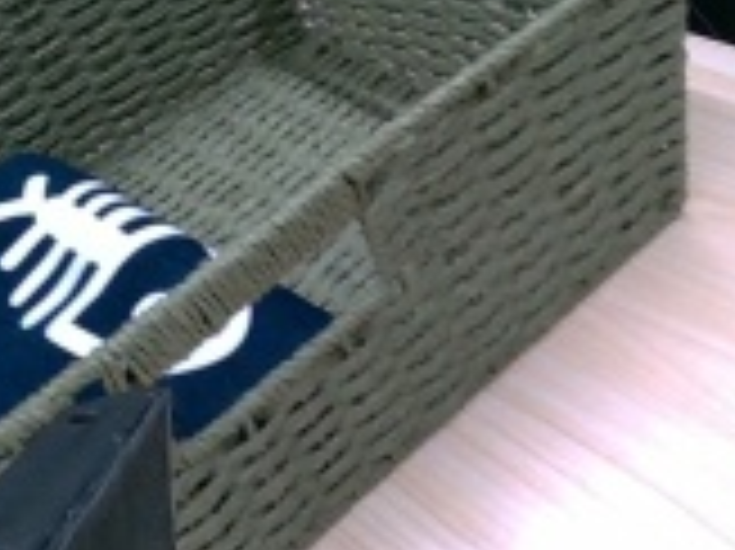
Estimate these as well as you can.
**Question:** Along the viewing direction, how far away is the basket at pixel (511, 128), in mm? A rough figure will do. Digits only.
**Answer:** 316

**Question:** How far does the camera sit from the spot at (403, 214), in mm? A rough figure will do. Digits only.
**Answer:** 298

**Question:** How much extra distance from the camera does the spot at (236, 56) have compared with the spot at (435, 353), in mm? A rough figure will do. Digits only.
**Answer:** 213

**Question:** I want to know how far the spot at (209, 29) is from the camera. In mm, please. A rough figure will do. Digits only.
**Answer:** 529

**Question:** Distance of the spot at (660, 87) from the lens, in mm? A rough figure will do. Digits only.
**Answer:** 364

